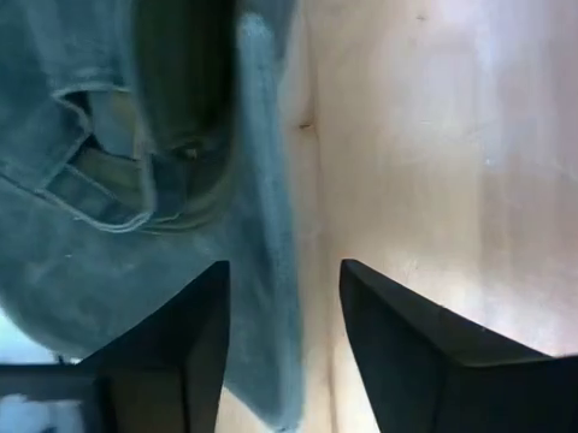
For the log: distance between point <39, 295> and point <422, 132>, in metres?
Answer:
~0.168 m
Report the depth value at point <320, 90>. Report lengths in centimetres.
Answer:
~12.1 cm
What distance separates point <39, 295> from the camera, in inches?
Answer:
~6.5 in
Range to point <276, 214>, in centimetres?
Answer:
~11.4 cm
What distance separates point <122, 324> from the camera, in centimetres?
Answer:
~16.2 cm
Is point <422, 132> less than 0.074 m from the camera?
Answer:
no
